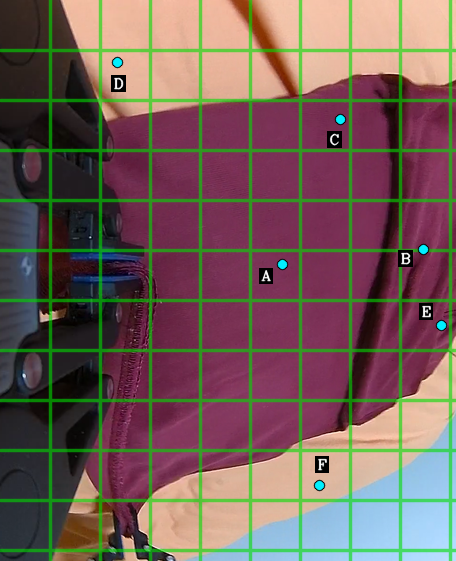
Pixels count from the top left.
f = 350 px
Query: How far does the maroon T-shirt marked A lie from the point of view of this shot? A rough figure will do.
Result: Around 0.24 m.
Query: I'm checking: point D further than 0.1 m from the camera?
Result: Yes.
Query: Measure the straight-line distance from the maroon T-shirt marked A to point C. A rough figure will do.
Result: Around 0.11 m.
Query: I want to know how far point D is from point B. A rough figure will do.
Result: Around 0.31 m.
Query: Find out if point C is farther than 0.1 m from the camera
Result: Yes.
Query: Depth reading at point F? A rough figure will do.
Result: Around 0.51 m.
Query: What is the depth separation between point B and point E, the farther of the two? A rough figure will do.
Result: Around 0.10 m.
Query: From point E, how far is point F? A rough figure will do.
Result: Around 0.33 m.
